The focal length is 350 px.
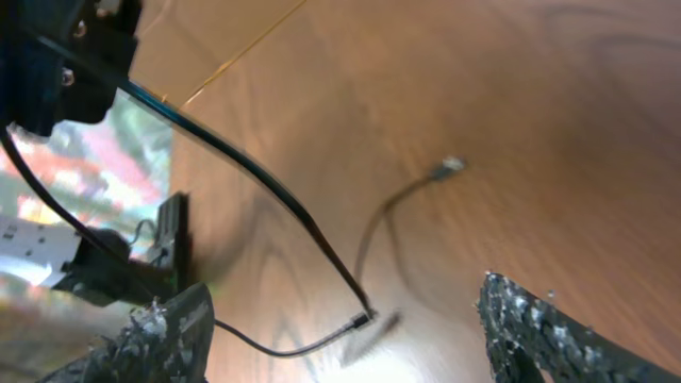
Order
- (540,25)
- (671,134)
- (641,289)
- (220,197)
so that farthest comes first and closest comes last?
(220,197) → (540,25) → (671,134) → (641,289)

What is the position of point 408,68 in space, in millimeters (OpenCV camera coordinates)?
(105, -180, 510)

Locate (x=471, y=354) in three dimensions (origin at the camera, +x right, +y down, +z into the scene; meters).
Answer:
(0.116, 0.142, 0.296)

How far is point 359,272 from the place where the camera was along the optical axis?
396mm

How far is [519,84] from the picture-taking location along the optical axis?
0.393 m

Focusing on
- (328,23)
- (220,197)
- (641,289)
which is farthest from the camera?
(328,23)

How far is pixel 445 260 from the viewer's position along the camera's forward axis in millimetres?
348

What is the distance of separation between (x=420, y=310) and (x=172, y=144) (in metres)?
0.757

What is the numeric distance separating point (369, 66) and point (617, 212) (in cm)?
39.8

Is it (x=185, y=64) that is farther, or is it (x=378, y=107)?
(x=185, y=64)

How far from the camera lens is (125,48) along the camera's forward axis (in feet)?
0.670

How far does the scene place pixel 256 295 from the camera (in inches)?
18.41

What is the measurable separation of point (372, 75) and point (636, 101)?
0.336 m

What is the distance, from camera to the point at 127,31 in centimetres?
20.3

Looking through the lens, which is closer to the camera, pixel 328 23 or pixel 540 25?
pixel 540 25

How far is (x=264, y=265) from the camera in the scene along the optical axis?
48.4 cm

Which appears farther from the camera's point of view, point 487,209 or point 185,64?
point 185,64

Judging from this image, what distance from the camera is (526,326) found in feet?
0.235

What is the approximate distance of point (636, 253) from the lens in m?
0.266

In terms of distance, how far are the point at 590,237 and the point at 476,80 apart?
232 millimetres

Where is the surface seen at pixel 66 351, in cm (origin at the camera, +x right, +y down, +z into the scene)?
(-36.3, 21.7, 45.8)

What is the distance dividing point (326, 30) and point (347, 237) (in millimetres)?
471

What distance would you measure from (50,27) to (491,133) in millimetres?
379
